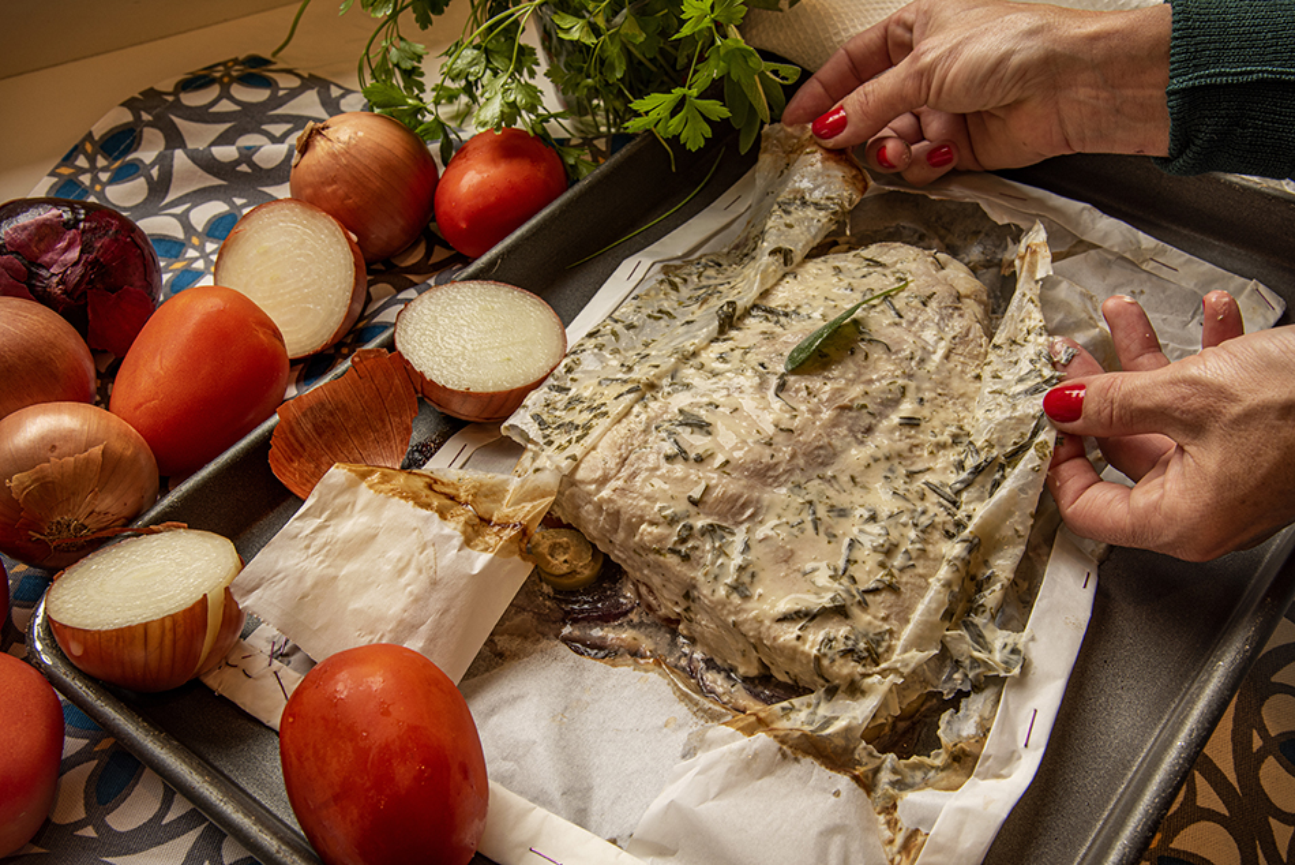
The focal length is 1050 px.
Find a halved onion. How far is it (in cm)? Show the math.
Position in the image: (149, 609)
Opposite edges: (53, 633), (241, 569)
Size in the image = √((241 - 53)² + (633 - 569)²) = 199 px
Physical size ≈ 6.8 cm
Depth = focal length · physical size / size in the image = 1050 · 6.8 / 199 = 35.9 cm
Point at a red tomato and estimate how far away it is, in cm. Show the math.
Position in the image: (201, 377)
Opposite edges: (149, 446), (254, 302)
Size in the image = √((254 - 149)² + (446 - 302)²) = 178 px
Physical size ≈ 7.1 cm
Depth = focal length · physical size / size in the image = 1050 · 7.1 / 178 = 41.9 cm
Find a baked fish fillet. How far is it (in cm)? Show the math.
Position in the image: (811, 450)
Opposite edges: (668, 270), (983, 671)
Size in the image = √((983 - 668)² + (671 - 270)²) = 510 px
Physical size ≈ 18.9 cm
Depth = focal length · physical size / size in the image = 1050 · 18.9 / 510 = 38.9 cm
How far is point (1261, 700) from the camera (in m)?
0.41
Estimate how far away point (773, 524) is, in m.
0.37
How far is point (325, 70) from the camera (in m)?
0.61
